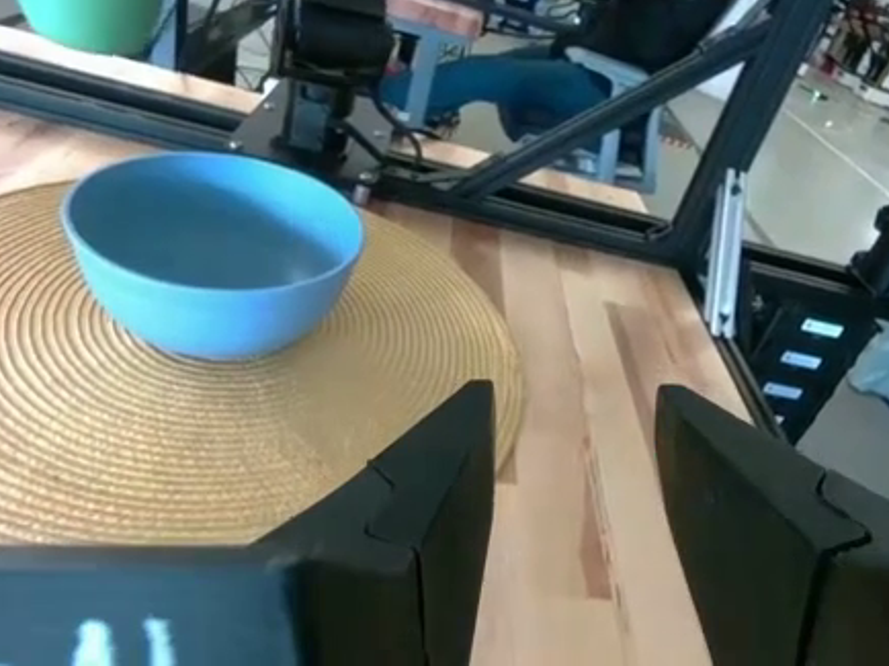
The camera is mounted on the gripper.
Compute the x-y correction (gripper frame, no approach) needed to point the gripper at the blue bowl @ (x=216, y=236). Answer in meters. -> 0.206 m left / 0.047 m down.
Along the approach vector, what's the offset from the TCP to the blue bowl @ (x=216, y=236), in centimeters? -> 30.6 cm.
